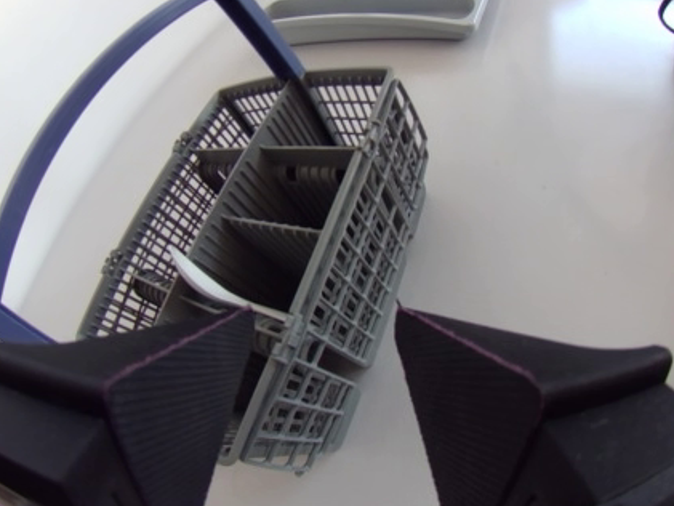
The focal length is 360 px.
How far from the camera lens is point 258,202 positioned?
219 millimetres

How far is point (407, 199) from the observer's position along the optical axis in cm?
23.1

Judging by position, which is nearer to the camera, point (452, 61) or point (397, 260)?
point (397, 260)

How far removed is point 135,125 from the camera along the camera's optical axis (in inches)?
23.53

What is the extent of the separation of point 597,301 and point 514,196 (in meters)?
0.104

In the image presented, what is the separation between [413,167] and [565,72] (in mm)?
230

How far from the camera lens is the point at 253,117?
0.274m

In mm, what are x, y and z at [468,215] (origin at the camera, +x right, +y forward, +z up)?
(100, 263, 27)

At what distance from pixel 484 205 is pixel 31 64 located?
2.372ft

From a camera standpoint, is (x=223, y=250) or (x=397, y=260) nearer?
(x=223, y=250)

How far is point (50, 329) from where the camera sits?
1.346 ft

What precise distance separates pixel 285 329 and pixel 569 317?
0.595 ft

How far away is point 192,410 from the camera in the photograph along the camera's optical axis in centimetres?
6.2

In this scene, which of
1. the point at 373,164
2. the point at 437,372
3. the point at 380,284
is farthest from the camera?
the point at 380,284

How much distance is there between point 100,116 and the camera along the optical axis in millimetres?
556

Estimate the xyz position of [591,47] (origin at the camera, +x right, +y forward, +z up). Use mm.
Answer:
(293, 285, 222)

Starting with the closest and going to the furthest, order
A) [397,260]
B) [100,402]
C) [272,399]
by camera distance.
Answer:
[100,402], [272,399], [397,260]

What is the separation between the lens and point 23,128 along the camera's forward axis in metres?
0.429

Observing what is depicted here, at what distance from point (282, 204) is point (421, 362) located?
0.542 ft

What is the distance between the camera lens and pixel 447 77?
33.8 centimetres

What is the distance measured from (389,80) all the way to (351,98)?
0.143ft

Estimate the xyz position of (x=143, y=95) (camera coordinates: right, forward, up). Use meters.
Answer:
(-0.401, 0.622, 0.320)

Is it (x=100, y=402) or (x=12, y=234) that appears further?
(x=12, y=234)
